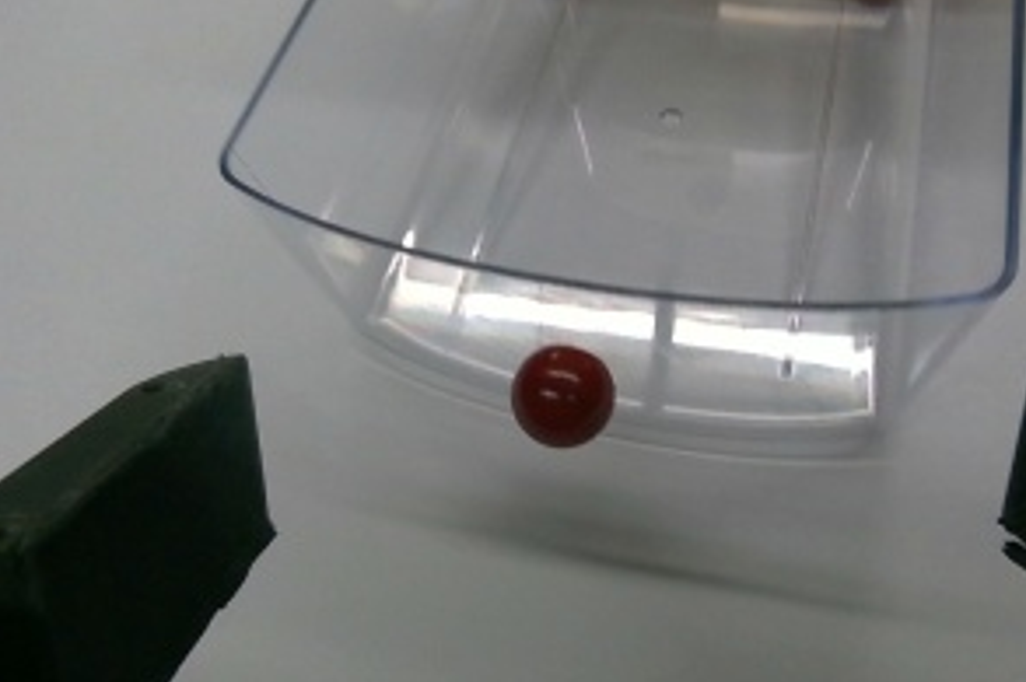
gripper aperture needed for the red knob at (x=562, y=396)?
Answer:
Probably around 1.7 cm.
